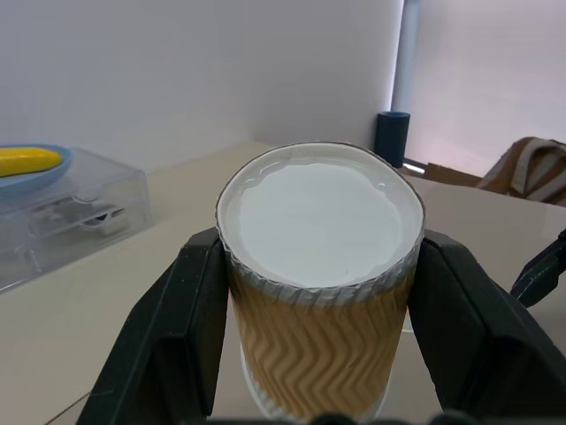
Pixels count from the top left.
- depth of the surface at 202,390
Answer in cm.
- About 7 cm.
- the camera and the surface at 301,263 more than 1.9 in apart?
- Yes.
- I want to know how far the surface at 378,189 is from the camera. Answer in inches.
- About 4 in.
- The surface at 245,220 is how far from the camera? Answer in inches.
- About 4 in.
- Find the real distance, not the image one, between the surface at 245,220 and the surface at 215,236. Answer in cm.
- About 1 cm.
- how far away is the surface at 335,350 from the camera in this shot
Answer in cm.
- About 8 cm.
